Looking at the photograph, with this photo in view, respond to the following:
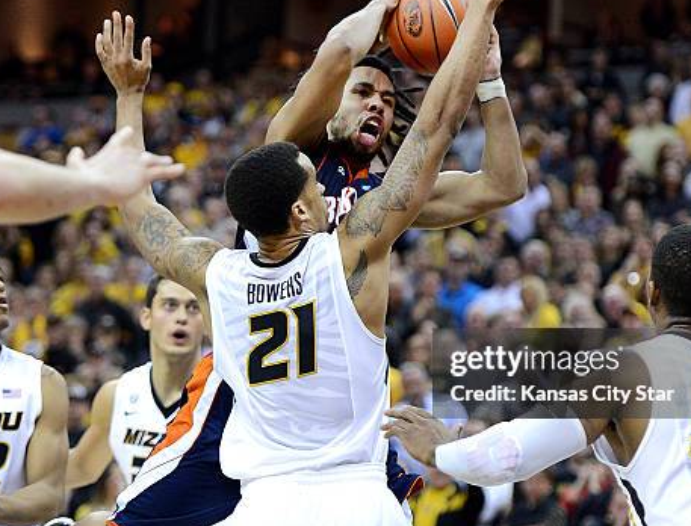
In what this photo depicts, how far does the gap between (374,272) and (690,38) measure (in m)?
14.5

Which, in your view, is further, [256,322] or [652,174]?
[652,174]

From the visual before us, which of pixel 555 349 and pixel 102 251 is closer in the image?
pixel 555 349

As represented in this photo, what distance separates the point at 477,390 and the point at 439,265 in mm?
3247

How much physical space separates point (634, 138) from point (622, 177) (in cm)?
86

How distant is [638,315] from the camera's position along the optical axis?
431 inches

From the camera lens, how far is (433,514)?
31.4 ft

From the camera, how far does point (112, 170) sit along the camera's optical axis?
338 centimetres

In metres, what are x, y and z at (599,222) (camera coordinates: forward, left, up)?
(13.53, -2.31, 0.36)

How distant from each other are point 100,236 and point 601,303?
693 centimetres

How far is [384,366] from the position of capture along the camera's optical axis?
5.01 metres

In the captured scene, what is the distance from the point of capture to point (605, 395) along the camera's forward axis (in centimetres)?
423

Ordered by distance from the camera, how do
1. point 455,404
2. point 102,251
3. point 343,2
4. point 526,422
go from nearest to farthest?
point 526,422 → point 455,404 → point 102,251 → point 343,2

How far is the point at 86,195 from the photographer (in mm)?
3280

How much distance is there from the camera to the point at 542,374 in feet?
35.7

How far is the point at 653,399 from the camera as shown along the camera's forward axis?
4289mm

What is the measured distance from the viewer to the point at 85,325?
13.9 metres

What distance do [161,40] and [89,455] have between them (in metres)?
17.1

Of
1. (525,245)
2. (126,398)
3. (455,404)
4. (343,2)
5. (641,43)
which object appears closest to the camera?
(126,398)

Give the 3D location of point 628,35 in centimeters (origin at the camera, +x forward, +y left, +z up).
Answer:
(2238, -425, 342)

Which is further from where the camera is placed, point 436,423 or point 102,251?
point 102,251

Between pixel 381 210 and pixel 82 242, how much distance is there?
12.4 metres

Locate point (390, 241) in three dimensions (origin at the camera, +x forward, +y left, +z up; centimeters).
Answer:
(487, -15, 7)
